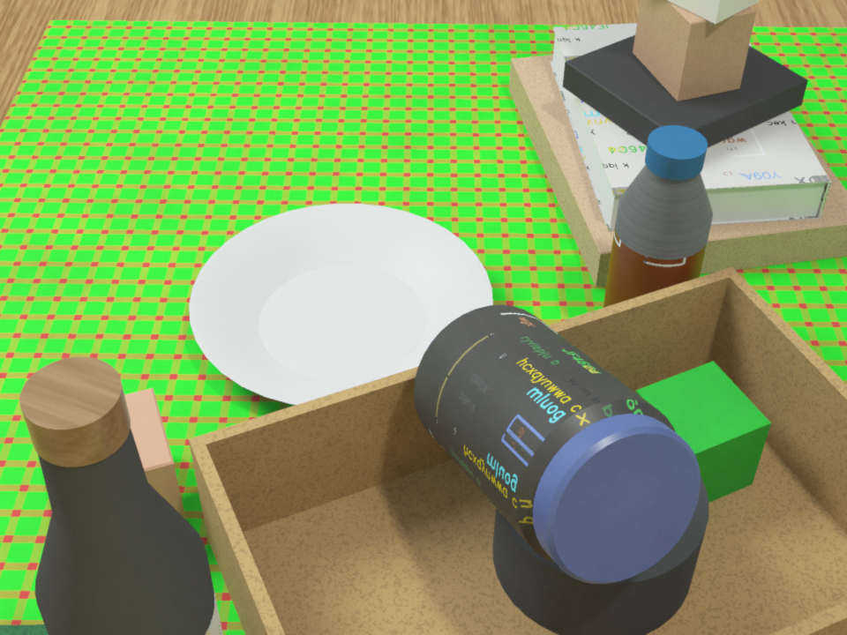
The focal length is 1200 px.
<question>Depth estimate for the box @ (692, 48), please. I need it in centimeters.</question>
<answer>About 73.0 cm.</answer>
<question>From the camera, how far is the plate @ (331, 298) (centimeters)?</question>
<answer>About 72.9 cm.</answer>
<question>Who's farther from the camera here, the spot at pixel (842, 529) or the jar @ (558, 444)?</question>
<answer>The spot at pixel (842, 529).</answer>
